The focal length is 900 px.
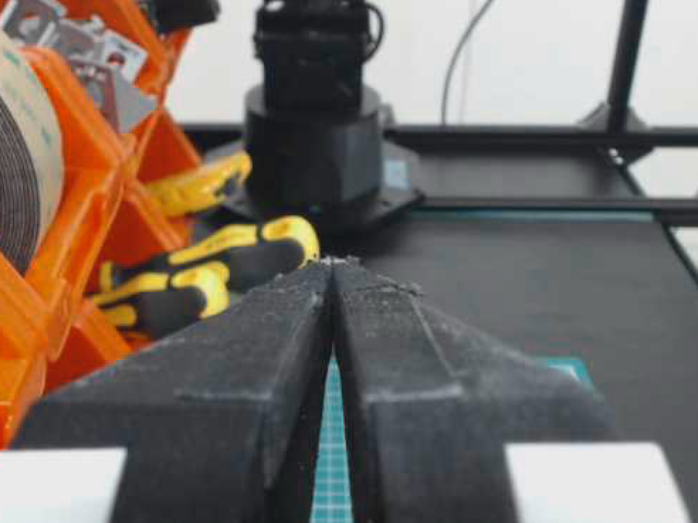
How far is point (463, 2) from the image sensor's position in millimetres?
2379

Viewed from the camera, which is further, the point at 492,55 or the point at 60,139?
the point at 492,55

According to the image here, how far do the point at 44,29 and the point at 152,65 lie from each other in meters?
0.069

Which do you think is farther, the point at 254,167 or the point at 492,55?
the point at 492,55

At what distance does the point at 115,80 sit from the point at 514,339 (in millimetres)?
435

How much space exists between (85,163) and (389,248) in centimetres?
51.7

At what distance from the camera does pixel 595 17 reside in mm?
2456

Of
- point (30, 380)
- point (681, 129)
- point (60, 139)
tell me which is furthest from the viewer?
point (681, 129)

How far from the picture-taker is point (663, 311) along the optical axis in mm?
739

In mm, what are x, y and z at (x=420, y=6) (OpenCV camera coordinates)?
(189, -675, 2369)

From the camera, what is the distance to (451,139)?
1052 mm

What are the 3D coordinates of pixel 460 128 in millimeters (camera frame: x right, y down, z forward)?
(132, -158, 1065)

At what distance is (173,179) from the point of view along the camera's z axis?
1.665 ft

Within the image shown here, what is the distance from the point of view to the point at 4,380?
0.683 feet

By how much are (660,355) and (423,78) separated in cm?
187.7

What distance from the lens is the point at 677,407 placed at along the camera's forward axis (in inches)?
24.80

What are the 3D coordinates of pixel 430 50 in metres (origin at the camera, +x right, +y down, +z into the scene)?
(0.221, -0.573, 2.432)

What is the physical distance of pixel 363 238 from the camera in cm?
82.5

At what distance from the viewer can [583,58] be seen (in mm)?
2512

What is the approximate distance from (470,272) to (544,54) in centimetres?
184.6

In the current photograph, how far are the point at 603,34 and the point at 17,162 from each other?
246.2 centimetres

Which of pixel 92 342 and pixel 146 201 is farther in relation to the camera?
pixel 146 201

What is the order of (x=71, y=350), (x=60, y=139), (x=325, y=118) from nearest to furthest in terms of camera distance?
(x=60, y=139) < (x=71, y=350) < (x=325, y=118)
